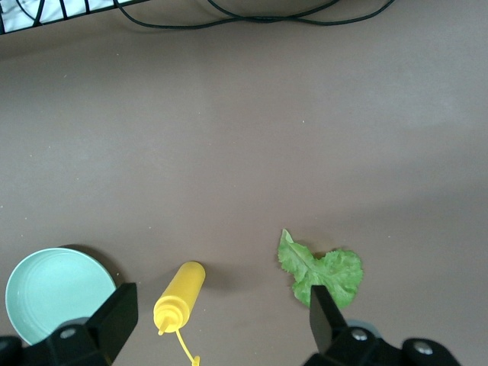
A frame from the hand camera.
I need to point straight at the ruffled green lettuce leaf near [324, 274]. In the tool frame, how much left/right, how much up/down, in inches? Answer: 5.9 in right and 5.3 in down
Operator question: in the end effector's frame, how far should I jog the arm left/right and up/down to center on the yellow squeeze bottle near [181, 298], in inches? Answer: 2.9 in left and 4.6 in down
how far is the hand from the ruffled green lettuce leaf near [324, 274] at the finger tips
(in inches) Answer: ~15.2 in
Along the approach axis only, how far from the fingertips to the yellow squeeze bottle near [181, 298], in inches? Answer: ~8.5 in
